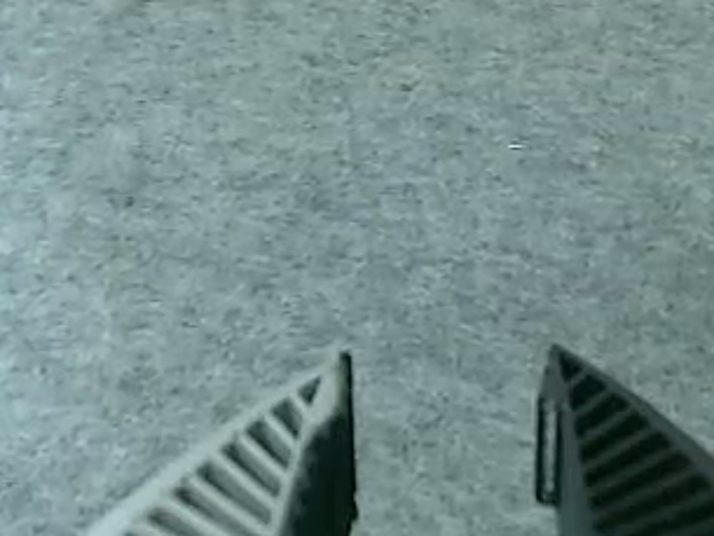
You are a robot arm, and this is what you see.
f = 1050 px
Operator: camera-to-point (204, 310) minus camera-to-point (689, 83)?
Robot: Approximately -76mm
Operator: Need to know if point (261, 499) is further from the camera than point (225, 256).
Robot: No
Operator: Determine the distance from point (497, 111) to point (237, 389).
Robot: Approximately 148mm
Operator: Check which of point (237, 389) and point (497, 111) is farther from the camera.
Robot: Point (497, 111)
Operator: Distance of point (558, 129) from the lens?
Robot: Approximately 363mm
